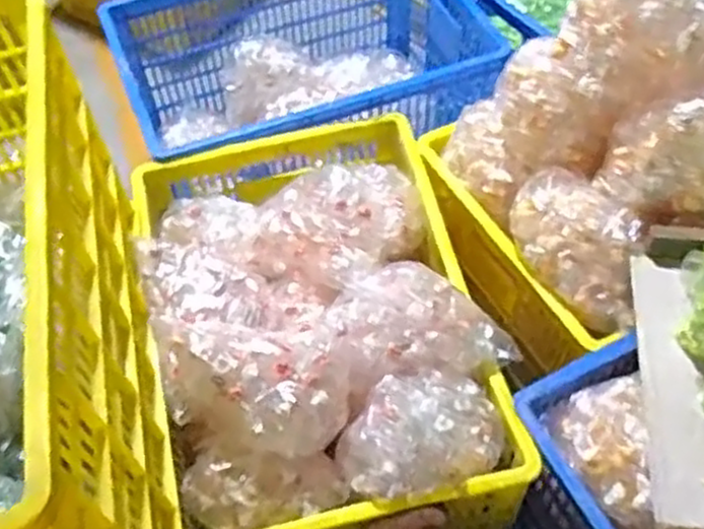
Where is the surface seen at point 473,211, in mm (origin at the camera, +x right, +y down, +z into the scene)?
(184, -80, 1171)

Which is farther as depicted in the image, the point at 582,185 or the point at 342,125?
the point at 342,125

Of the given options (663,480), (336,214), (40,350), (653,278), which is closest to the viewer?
(40,350)

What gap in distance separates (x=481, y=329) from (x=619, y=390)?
0.577 feet

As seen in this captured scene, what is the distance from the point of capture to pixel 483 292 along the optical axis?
47.12 inches

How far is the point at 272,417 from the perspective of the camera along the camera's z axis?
861mm

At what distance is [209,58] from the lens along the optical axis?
1586mm

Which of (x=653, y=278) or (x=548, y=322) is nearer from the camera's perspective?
(x=653, y=278)

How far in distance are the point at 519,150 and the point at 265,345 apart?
457 millimetres

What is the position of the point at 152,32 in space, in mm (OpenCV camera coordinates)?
(-392, -454, 1509)

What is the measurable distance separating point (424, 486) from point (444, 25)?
0.943 metres

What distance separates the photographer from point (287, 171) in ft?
4.251

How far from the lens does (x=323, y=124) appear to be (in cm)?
128.6

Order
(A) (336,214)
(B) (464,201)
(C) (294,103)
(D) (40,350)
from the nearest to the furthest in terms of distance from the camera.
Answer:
(D) (40,350) → (A) (336,214) → (B) (464,201) → (C) (294,103)

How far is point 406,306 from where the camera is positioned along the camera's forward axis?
961 millimetres

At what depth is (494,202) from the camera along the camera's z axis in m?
1.148

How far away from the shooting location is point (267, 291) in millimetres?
1060

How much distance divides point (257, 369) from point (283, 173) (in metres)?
0.509

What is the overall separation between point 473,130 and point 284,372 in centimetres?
49.3

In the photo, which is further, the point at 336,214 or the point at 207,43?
the point at 207,43

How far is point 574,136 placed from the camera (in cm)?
104.1

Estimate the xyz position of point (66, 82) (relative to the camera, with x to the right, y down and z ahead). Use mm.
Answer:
(-342, -217, 917)

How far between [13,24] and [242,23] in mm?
724
